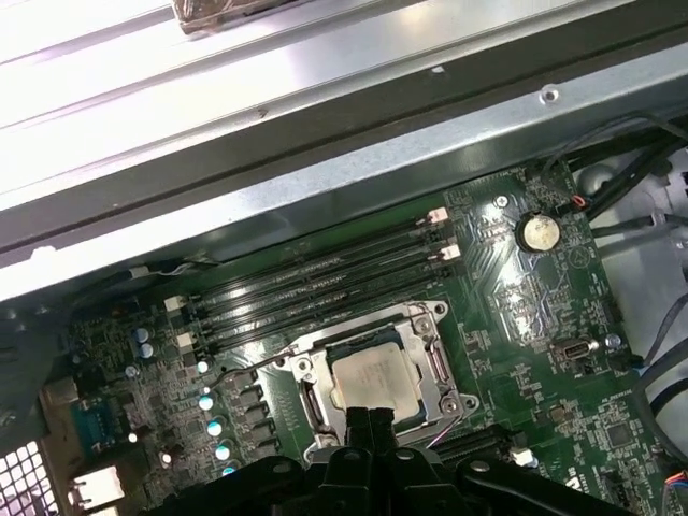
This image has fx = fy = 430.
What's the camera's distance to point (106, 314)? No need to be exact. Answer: 0.24 m from the camera.
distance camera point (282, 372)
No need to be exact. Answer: That's 0.24 m.
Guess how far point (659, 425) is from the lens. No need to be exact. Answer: It's roughly 0.25 m from the lens.
